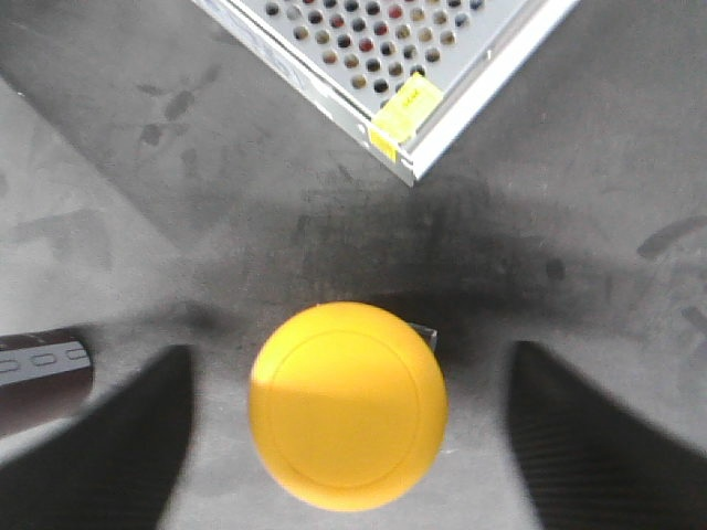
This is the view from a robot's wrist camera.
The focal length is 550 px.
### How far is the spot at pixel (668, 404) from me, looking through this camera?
Around 17.5 centimetres.

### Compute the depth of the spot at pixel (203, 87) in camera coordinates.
Around 20.1 centimetres.

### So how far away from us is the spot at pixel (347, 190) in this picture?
Around 19.2 centimetres.

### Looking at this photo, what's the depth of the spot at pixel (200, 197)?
Around 19.7 centimetres.

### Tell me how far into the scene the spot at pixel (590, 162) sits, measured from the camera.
Around 18.5 centimetres.

